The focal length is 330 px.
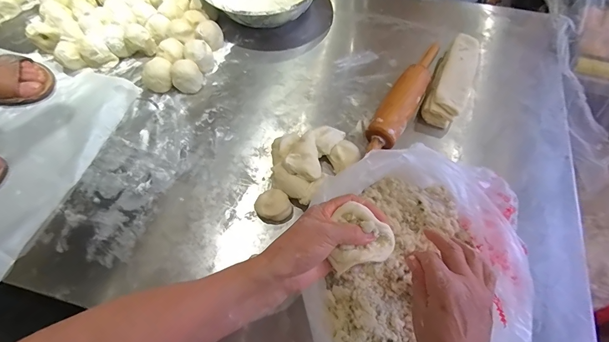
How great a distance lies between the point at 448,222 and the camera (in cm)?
48.4

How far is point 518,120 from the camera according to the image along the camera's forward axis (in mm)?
559

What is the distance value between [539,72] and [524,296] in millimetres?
462

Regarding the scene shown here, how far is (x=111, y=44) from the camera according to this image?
0.642 metres

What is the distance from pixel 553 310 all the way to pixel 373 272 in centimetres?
24.7

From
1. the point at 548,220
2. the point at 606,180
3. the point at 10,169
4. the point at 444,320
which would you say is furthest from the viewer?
the point at 606,180

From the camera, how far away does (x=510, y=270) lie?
15.33 inches

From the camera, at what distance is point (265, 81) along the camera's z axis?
643 millimetres

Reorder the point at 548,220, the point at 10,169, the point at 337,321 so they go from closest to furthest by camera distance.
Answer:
the point at 337,321 < the point at 548,220 < the point at 10,169

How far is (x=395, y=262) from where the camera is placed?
1.458ft

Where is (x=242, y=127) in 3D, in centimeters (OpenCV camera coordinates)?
(-11.1, -7.8, 58.7)

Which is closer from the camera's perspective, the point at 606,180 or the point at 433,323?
the point at 433,323

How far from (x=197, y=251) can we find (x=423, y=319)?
0.323 meters

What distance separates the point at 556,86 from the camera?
628 millimetres

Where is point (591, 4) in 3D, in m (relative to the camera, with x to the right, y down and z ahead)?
(0.642, -0.372, 0.730)

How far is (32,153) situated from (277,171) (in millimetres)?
439

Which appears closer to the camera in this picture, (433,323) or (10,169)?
(433,323)

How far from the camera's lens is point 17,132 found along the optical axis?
0.596 m

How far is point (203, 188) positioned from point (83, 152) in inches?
8.91

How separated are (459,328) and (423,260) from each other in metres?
0.073

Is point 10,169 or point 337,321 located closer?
point 337,321

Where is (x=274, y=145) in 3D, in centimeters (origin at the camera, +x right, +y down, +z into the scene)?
(-4.9, -4.3, 54.1)

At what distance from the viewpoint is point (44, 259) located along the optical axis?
0.487 metres
